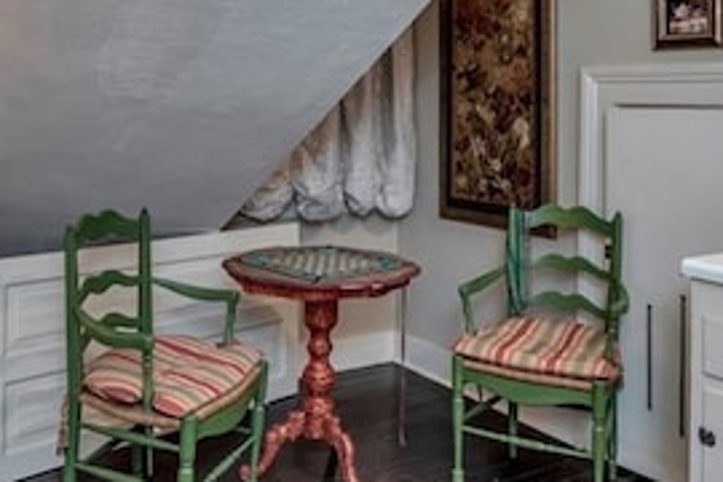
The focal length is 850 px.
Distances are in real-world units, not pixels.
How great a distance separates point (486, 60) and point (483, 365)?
1.39m

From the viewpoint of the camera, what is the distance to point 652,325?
296cm

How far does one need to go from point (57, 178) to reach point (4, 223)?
1.11 ft

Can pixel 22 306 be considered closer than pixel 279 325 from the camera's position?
Yes

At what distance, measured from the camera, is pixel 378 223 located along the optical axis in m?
4.22

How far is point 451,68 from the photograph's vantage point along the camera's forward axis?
381cm

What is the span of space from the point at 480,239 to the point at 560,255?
569 millimetres

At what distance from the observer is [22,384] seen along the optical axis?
309cm

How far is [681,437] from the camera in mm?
2891

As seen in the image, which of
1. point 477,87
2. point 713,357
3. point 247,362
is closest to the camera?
point 713,357

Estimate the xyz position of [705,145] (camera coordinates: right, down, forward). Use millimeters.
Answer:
(1118, -313, 2696)

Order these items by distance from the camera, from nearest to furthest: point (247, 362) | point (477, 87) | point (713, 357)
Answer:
point (713, 357)
point (247, 362)
point (477, 87)

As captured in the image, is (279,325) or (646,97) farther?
(279,325)

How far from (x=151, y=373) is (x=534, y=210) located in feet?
5.36

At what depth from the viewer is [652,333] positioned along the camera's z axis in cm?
296

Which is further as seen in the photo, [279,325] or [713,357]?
[279,325]

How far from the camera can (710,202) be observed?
2.71 metres

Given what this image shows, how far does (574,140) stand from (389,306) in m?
1.46

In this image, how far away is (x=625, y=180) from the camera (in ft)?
9.79

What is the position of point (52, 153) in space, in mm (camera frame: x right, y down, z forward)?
(-938, -274, 2601)

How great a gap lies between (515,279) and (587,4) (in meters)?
1.06

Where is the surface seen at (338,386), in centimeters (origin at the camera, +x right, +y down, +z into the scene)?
(-10, 64, 398)

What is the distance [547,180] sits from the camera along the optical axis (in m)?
3.33
